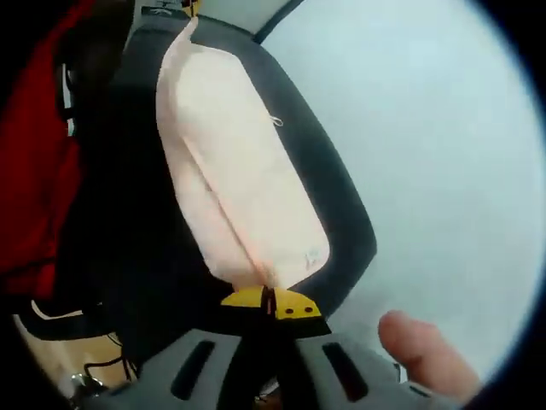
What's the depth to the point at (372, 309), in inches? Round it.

Maybe 22 inches.

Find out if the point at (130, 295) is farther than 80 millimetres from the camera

Yep.

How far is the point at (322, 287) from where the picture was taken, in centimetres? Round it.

About 30 centimetres.

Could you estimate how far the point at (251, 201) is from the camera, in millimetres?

It's 275 millimetres away.

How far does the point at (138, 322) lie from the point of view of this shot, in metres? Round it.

It's roughly 0.11 metres from the lens.

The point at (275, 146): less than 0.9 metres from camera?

Yep.

